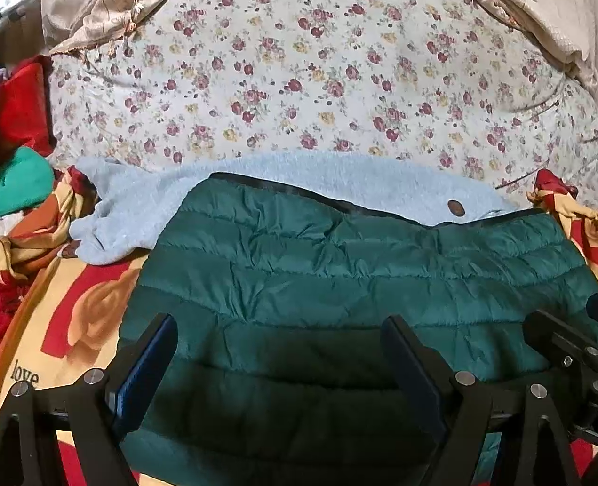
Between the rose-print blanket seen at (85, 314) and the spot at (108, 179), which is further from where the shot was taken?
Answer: The spot at (108, 179) is more distant.
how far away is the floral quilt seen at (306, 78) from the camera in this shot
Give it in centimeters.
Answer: I'd say 47.4 centimeters.
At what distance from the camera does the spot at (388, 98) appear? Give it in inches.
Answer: Roughly 18.9 inches.
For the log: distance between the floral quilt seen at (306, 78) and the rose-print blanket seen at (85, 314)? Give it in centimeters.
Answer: I get 51.2 centimeters.
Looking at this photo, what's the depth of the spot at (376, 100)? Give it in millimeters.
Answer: Around 476 millimeters.
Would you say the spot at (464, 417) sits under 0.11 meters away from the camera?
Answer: yes
